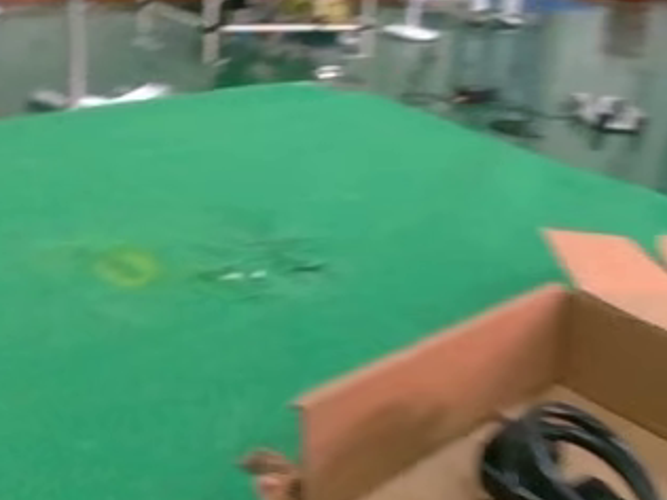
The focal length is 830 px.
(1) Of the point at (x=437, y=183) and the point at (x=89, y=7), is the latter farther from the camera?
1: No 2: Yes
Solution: 2: Yes
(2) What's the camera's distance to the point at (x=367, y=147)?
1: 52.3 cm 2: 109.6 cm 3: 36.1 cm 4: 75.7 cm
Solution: 4: 75.7 cm
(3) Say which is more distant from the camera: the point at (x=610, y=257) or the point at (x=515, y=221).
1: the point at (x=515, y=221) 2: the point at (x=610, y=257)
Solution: 1: the point at (x=515, y=221)
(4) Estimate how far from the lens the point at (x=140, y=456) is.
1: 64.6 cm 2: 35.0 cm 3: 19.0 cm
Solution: 2: 35.0 cm
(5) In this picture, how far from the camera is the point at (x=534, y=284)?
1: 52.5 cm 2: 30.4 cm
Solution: 1: 52.5 cm
